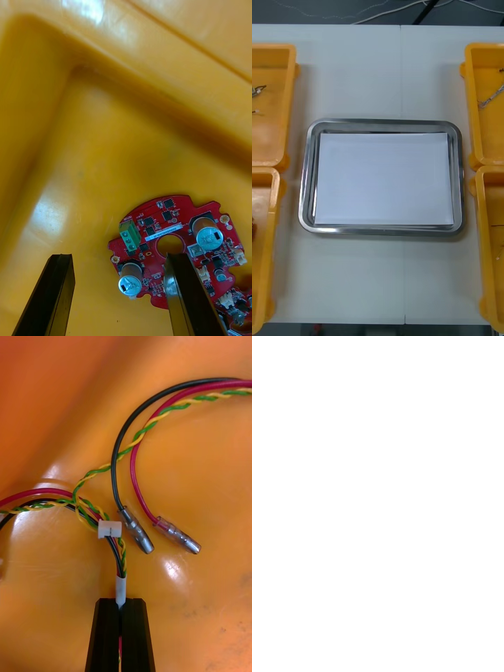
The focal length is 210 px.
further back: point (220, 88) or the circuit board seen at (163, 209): the circuit board seen at (163, 209)
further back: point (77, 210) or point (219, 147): point (77, 210)
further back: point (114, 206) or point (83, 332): point (83, 332)
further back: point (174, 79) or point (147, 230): point (147, 230)
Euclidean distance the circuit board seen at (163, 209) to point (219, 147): 2.2 inches
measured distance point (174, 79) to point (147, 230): 4.5 inches
